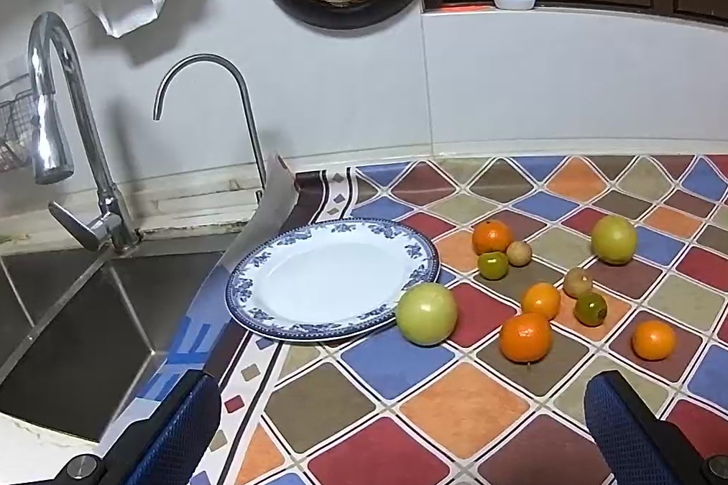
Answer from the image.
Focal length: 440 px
Input: Could a parallel gripper set to 3.3 cm close around the big green fruit at (425,312)?
1: No
2: Yes
Output: 1
Input: Camera-to-blue-and-white plate range?
1: 45 cm
2: 91 cm
Output: 1
Input: How far into the scene is the orange at (524,335), counting from the camera?
1: 65 cm
2: 45 cm
3: 31 cm
4: 22 cm
Output: 3
Input: What's the range from the camera to the big green fruit at (425,312)?
1: 34 cm
2: 64 cm
Output: 1
Input: how far is the blue-and-white plate at (329,280) from the big green fruit at (425,312) in real life
1: 2 cm
2: 15 cm
3: 4 cm
4: 8 cm
Output: 2
